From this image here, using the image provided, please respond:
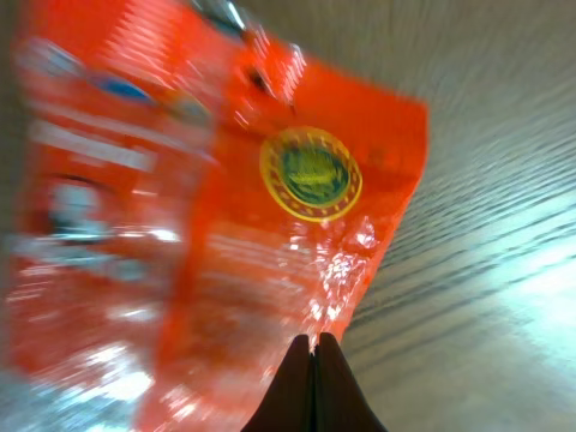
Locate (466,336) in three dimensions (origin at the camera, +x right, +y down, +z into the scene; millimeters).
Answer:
(74, 50, 156)

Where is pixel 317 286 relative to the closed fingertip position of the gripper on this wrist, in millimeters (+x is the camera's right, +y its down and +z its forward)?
(4, -8, 48)

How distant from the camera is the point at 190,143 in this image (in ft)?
0.434

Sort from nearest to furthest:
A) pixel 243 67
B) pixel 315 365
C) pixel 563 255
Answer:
pixel 315 365 → pixel 243 67 → pixel 563 255

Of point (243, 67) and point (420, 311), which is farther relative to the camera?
point (420, 311)

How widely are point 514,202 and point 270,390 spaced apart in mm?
125

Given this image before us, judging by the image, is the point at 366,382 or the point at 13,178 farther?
the point at 366,382

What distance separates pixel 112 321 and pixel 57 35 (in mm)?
95

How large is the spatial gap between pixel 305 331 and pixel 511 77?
121 millimetres

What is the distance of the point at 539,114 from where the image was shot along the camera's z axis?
140mm

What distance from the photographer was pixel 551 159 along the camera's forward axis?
0.469 ft

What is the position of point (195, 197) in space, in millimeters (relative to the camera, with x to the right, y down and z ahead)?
(-31, -6, 136)

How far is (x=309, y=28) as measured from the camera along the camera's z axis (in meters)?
0.130

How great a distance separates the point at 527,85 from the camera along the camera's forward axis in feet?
0.450

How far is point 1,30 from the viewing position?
126mm

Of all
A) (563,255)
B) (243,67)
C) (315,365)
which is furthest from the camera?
(563,255)

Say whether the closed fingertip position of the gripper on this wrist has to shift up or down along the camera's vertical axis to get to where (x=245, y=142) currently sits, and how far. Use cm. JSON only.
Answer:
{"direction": "up", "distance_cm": 5.9}

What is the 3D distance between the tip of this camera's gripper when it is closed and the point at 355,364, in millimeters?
69

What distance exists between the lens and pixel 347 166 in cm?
13.4

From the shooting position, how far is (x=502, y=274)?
151 millimetres

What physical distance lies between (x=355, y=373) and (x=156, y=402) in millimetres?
77

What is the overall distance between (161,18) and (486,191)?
0.421 feet

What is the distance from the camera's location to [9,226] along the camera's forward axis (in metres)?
0.136

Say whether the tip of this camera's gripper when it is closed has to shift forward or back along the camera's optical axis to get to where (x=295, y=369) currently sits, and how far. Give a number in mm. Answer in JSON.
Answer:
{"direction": "back", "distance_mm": 19}

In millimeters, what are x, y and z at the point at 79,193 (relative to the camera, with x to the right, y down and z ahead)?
(-69, -7, 134)
